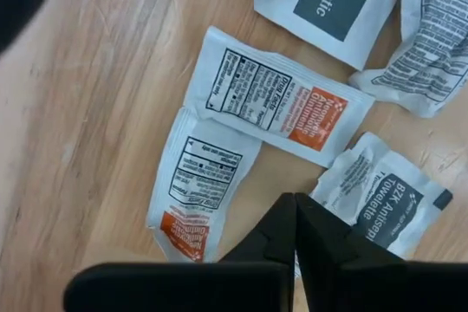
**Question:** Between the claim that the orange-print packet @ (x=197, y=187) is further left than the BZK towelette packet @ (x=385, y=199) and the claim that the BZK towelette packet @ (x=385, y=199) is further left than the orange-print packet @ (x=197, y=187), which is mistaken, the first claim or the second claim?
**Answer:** the second claim

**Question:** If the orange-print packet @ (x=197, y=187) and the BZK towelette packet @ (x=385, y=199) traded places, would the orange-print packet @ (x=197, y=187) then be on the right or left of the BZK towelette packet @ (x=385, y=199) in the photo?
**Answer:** right

